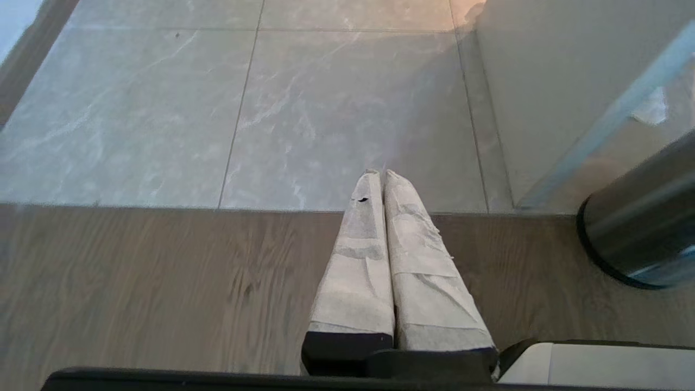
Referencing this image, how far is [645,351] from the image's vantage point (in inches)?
16.81

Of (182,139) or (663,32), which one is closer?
(663,32)

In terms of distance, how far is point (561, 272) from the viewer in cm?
73.8

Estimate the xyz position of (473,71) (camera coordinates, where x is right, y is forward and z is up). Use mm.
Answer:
(365, 1005, 373)

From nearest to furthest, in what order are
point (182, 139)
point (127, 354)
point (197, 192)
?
point (127, 354), point (197, 192), point (182, 139)

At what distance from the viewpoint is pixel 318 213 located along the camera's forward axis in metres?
0.796

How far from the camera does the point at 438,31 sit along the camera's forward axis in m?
1.084

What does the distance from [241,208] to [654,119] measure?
108.4cm

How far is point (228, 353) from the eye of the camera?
66.3 centimetres

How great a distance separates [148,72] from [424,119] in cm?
78.1

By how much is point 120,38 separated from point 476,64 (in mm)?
1067

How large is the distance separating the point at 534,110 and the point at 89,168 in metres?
1.018

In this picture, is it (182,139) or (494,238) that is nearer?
(494,238)

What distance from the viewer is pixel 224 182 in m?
0.831

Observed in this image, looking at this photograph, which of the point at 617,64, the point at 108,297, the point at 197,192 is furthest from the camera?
the point at 197,192

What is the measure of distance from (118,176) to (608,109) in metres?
0.981

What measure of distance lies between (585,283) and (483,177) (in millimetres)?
306

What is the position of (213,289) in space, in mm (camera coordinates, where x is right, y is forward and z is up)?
(-270, 716, -177)

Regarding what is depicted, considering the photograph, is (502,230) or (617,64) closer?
(617,64)

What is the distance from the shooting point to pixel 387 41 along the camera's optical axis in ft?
3.485

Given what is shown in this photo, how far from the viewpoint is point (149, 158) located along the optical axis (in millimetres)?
861

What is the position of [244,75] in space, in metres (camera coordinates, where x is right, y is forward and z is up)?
(-0.288, 0.994, 0.358)

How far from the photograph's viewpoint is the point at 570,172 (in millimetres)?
650
